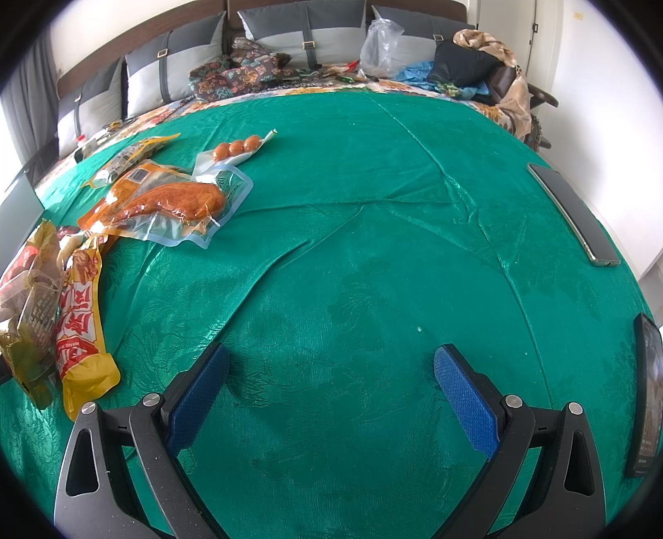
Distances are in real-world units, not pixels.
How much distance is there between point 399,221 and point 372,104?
0.30 metres

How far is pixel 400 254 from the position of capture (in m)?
0.15

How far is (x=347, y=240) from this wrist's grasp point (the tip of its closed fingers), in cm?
6.7

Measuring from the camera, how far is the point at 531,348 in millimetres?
112

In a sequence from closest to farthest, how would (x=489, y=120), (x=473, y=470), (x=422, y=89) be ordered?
(x=473, y=470) < (x=489, y=120) < (x=422, y=89)

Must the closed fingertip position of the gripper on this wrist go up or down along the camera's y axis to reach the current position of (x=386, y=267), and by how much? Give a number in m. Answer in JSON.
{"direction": "up", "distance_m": 0.041}

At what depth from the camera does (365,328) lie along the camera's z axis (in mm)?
125

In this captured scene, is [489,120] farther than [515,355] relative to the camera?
Yes

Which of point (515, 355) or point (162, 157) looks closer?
point (515, 355)

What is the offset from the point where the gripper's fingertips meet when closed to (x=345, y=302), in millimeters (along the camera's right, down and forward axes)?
(7, -23, 5)

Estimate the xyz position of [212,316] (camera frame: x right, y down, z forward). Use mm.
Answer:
(-63, 22, 128)

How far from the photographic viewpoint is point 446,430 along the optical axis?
0.305 feet

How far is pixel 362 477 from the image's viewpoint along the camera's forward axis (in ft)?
0.27

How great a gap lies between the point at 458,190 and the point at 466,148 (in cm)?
11.5

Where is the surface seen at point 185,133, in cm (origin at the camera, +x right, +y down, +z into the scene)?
(-22.6, -22.3, 31.0)

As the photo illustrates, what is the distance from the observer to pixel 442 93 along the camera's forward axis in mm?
711

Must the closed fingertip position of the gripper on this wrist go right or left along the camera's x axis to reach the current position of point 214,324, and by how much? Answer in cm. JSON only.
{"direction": "left", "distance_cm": 6.2}

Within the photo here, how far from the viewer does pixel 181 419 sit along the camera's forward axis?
0.203 feet

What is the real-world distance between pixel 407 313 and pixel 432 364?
0.03 metres

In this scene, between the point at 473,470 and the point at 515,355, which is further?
the point at 515,355

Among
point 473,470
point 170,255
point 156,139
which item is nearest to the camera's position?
point 473,470

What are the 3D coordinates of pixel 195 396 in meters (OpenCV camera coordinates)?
(-0.048, 0.043, 0.075)

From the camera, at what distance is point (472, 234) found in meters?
0.16

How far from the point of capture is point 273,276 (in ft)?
0.47

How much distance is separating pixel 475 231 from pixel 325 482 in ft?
0.60

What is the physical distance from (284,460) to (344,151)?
0.829 ft

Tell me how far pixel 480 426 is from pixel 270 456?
8.4 cm
